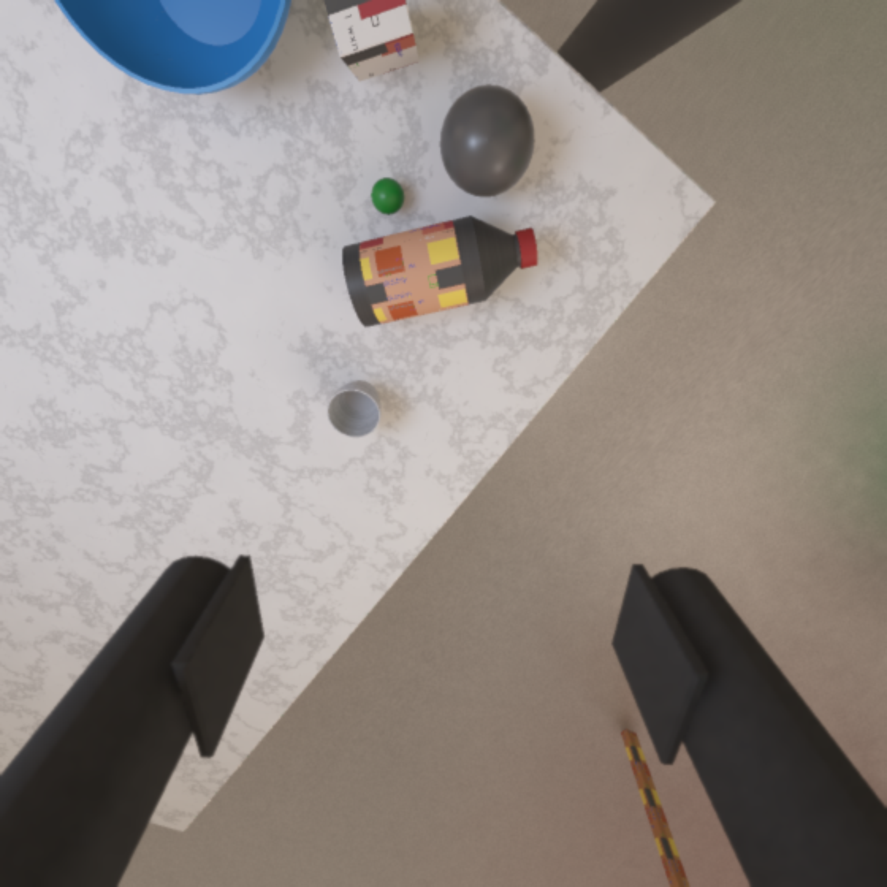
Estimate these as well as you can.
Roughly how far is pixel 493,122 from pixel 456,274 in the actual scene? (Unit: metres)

0.100

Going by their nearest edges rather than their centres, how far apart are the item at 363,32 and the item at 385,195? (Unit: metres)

0.066

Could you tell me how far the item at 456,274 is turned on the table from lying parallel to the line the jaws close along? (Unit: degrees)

14

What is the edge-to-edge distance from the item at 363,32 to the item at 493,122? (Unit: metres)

0.040

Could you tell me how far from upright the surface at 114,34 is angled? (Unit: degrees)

25

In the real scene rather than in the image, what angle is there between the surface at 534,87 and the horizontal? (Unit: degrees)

0

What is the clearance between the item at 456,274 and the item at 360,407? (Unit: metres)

0.058

